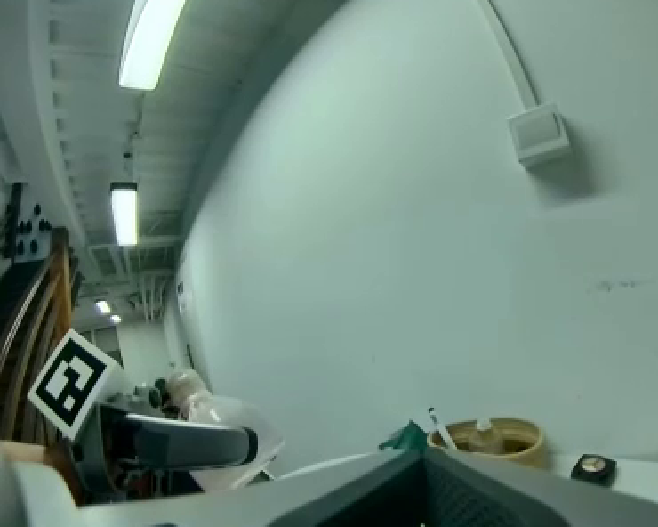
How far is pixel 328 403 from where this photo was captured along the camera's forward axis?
34.91 inches

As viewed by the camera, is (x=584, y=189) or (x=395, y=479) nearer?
(x=395, y=479)

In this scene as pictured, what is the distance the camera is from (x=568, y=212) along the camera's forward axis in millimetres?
323

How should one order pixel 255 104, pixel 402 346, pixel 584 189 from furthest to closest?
pixel 255 104, pixel 402 346, pixel 584 189

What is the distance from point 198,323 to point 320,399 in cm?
219.7

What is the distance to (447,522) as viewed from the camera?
0.059 meters

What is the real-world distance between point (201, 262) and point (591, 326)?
2.529m

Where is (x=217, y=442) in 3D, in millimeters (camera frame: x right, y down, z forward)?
(-78, 107, 151)

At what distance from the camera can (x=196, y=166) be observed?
8.207ft

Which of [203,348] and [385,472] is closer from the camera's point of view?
[385,472]

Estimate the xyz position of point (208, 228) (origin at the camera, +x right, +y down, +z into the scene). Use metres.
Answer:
(-0.902, -0.272, 2.095)

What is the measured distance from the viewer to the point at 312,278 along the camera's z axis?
3.022 ft

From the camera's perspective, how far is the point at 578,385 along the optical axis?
11.17 inches

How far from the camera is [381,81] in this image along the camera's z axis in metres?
0.674

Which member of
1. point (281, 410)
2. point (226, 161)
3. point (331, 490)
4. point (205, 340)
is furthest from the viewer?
point (205, 340)

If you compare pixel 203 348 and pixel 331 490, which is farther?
pixel 203 348

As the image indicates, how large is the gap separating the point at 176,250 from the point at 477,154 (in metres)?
3.968

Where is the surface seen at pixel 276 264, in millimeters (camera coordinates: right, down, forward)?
(-213, 2, 1137)

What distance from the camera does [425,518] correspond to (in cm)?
7.2

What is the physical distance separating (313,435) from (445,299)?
34.08 inches

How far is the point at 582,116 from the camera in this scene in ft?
0.977

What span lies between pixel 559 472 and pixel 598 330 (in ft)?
0.877

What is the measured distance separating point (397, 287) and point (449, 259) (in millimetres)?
155
